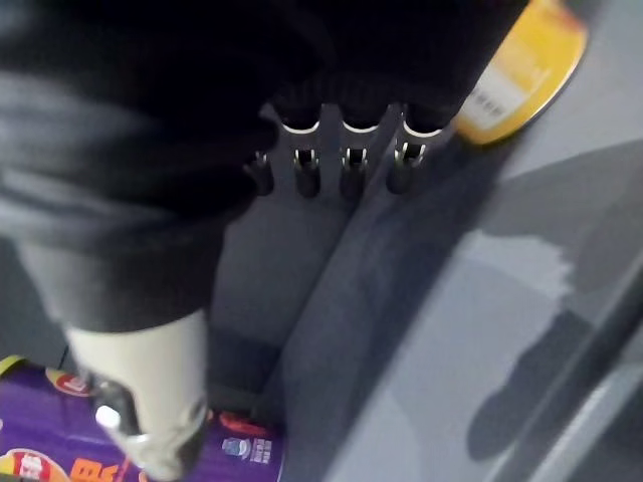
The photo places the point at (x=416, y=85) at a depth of 2.9 in.
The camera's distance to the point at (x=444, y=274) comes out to 6.7 in.
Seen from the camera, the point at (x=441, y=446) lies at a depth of 4.8 in.
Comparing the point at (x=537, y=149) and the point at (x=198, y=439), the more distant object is the point at (x=537, y=149).
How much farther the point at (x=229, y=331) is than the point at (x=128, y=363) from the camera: 10.4 in.
